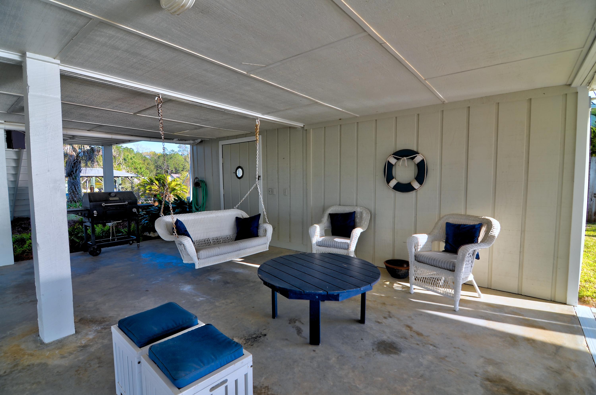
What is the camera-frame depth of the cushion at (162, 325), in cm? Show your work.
Edges: (118, 326), (197, 319)
Actual span parallel to the image plane ≈ 51.2 cm
Span in pixels = √((197 - 118)² + (326 - 319)²) = 79 px
Focal length ≈ 260 px
Distance from the camera = focal length × actual span / span in pixels = 260 × 51.2 / 79 = 168.5 cm
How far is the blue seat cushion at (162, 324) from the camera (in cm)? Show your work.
Edges: (126, 336), (187, 310)
Actual span parallel to the image plane ≈ 42.3 cm
Span in pixels = √((187 - 126)² + (336 - 310)²) = 66 px
Distance from the camera = focal length × actual span / span in pixels = 260 × 42.3 / 66 = 166.6 cm
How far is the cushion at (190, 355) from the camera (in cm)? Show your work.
Edges: (148, 355), (243, 353)
Actual span parallel to the image plane ≈ 50.5 cm
Span in pixels = √((243 - 148)² + (355 - 353)²) = 95 px
Distance from the camera = focal length × actual span / span in pixels = 260 × 50.5 / 95 = 138.2 cm
